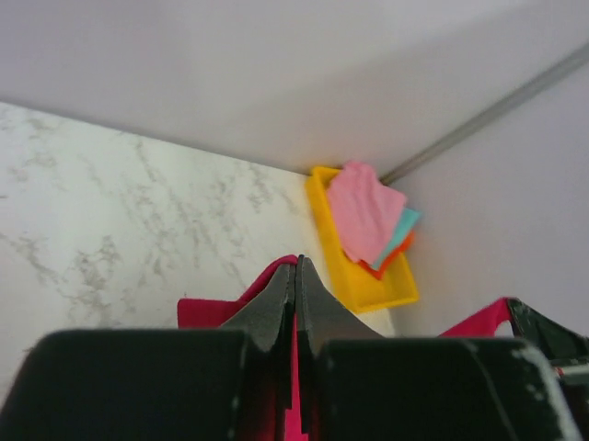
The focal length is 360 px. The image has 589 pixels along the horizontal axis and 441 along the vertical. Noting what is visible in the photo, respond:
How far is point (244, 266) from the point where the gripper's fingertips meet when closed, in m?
0.595

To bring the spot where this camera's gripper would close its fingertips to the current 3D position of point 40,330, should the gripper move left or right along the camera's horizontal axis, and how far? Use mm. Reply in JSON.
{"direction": "left", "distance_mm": 353}

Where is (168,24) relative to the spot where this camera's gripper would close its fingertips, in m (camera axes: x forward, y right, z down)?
(0.364, -0.186, -0.303)

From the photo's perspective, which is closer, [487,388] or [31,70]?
[487,388]

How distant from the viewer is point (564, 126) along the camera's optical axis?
733 mm

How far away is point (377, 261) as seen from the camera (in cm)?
94.0

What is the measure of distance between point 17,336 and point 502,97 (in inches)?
39.33

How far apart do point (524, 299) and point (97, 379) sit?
892 mm

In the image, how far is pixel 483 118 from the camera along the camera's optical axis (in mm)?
848

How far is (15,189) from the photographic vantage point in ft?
1.763

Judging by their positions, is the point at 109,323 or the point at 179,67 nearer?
the point at 109,323

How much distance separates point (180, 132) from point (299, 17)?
333 millimetres

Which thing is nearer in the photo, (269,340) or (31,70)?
(269,340)

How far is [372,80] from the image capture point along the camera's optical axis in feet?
2.272

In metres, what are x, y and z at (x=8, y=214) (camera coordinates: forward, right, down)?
(0.519, -0.424, -0.011)

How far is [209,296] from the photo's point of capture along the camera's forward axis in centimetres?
65.9

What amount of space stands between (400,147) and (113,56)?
26.38 inches

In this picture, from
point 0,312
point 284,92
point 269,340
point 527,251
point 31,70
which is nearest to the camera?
point 269,340

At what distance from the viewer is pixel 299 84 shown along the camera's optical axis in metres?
0.669

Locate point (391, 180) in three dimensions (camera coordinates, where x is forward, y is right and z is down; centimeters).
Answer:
(105.0, 26.7, -12.1)

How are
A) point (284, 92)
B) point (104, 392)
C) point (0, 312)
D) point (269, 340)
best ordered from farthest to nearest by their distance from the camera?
point (284, 92), point (0, 312), point (269, 340), point (104, 392)

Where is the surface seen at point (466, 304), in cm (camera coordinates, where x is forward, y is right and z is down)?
(85.2, 39.6, 19.7)

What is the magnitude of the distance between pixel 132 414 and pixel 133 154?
73.2cm

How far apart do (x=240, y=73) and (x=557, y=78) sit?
2.143 ft

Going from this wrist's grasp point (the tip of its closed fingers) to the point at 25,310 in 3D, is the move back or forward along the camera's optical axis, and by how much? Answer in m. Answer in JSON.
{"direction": "forward", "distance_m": 0.337}

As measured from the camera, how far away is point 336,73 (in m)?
0.659

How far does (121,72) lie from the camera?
1.878 ft
